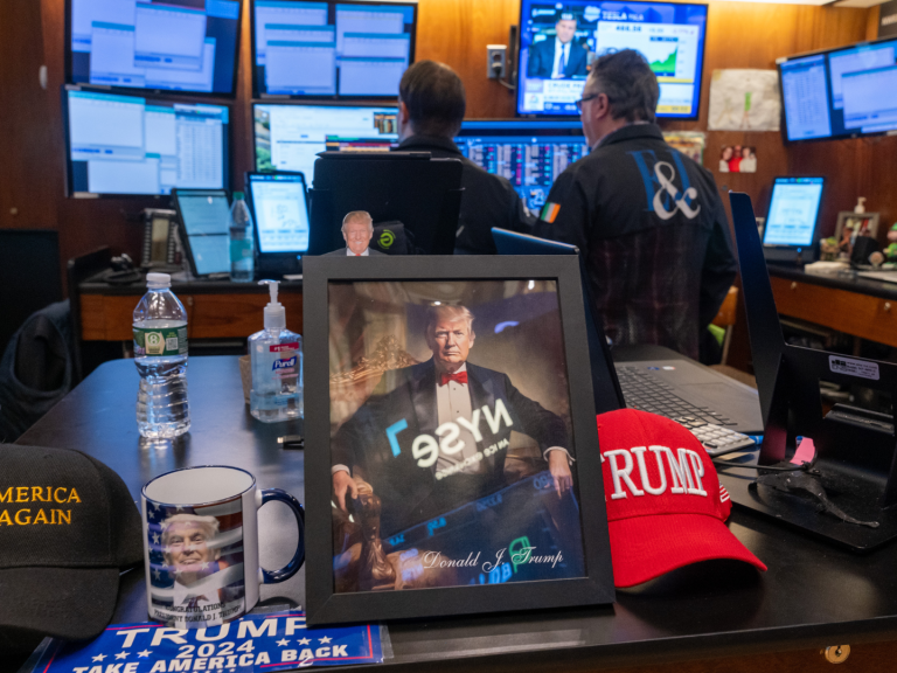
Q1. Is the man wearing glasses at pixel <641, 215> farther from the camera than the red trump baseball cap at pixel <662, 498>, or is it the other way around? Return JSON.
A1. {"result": "man wearing glasses"}

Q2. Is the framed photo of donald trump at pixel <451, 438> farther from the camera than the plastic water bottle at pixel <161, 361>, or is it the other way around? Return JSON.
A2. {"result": "plastic water bottle"}

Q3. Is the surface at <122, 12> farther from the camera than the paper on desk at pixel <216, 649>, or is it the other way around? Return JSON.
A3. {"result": "surface at <122, 12>"}

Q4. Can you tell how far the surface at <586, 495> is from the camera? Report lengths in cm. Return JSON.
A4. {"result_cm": 86.6}

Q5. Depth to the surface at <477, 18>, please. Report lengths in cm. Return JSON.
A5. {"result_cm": 320.8}

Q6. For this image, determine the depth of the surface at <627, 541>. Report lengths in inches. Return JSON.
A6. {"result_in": 34.6}

